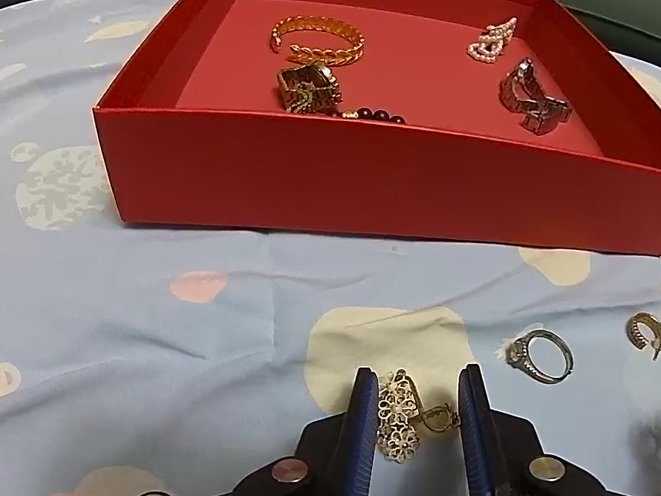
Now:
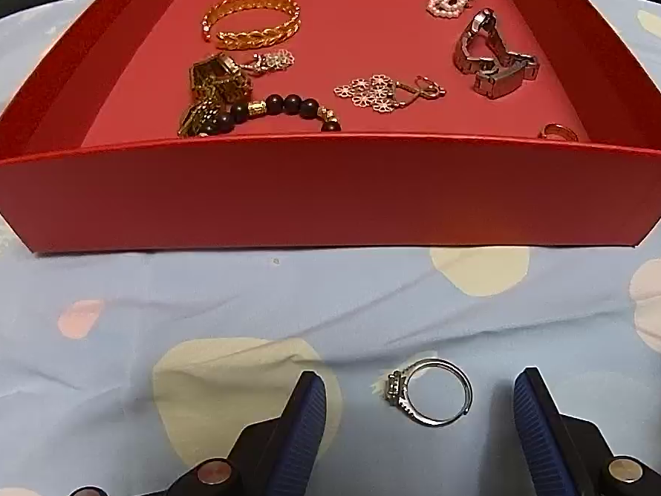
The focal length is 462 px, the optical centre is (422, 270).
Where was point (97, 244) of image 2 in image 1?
[213, 217]
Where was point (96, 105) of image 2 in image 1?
[177, 91]
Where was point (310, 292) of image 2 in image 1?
[435, 274]
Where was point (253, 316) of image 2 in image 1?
[390, 291]
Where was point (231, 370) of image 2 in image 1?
[383, 334]
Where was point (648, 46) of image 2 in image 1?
hidden
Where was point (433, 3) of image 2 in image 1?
[472, 47]
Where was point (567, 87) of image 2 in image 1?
[593, 130]
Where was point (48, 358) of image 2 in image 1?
[158, 326]
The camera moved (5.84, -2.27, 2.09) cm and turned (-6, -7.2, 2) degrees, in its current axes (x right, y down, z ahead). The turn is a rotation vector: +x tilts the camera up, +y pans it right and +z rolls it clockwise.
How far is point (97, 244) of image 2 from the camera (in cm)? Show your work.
In image 1: (213, 217)
Lens distortion: too large to triangulate
Estimated depth ≈ 13.0 cm
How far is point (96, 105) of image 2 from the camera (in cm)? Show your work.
In image 1: (177, 91)
Lens distortion: too large to triangulate
Estimated depth ≈ 16.8 cm
